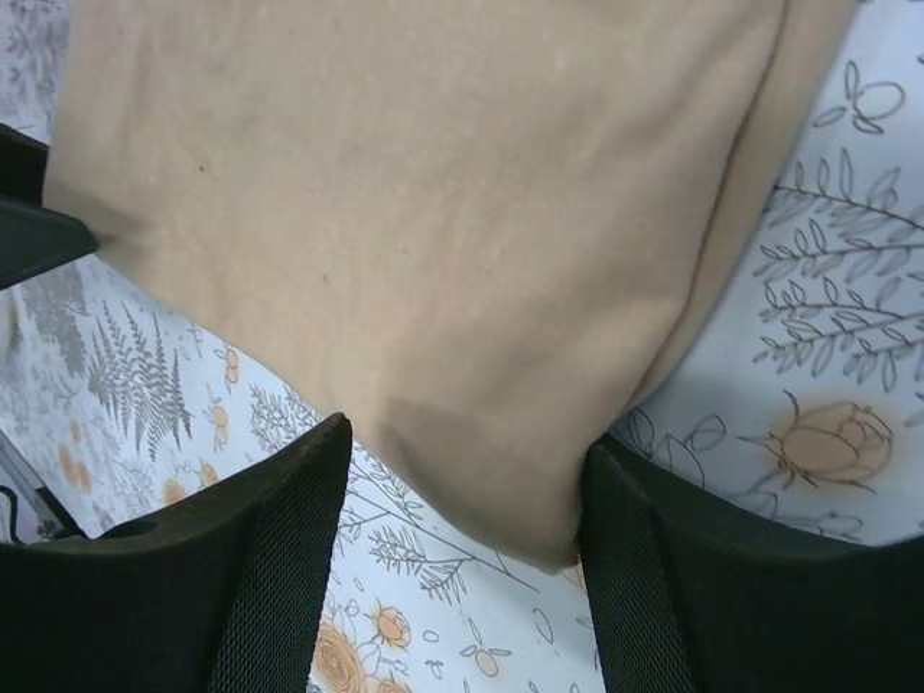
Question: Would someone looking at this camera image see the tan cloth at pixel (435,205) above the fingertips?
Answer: yes

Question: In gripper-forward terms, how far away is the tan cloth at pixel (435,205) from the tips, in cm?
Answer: 5.3

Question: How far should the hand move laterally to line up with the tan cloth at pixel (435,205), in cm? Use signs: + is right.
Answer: -0.7

